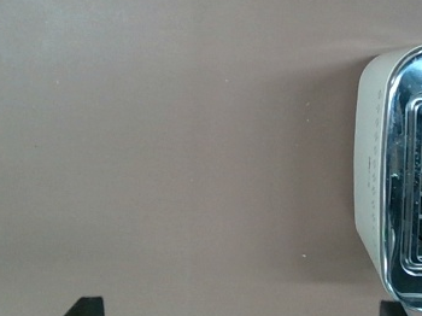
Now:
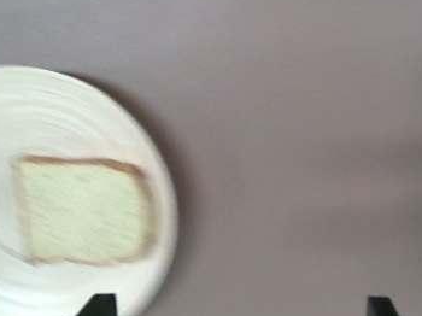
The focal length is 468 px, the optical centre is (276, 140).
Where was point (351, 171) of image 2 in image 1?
[190, 175]
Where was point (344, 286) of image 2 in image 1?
[180, 272]
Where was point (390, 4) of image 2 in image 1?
[228, 39]
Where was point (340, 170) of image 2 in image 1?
[181, 173]
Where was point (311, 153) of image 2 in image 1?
[158, 157]
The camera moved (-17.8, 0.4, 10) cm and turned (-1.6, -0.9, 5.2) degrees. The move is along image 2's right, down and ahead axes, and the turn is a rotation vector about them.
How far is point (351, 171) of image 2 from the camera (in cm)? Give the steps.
In image 1: (190, 175)
Lens distortion: small
Corrected for the turn = (190, 175) rotated by (1.6, 0.9, -5.2) degrees = (201, 169)
Disparity in x = 201 − 351 = -150 px
Pixels from centre = 201 − 276 = -75 px
Depth = (focal length × move right − pixels from centre × move ahead) / disparity = (468 × (-17.8) − (-75) × 10) / (-150) = (-8330.4 − (-750)) / (-150) = -7580.4 / (-150) = 50.5 cm
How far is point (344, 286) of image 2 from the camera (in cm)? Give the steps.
In image 1: (180, 272)
Lens distortion: small
Corrected for the turn = (180, 272) rotated by (1.6, 0.9, -5.2) degrees = (200, 265)
Disparity in x = 200 − 344 = -144 px
Pixels from centre = 200 − 276 = -76 px
Depth = (focal length × move right − pixels from centre × move ahead) / disparity = (468 × (-17.8) − (-76) × 10) / (-144) = (-8330.4 − (-760)) / (-144) = -7570.4 / (-144) = 52.6 cm
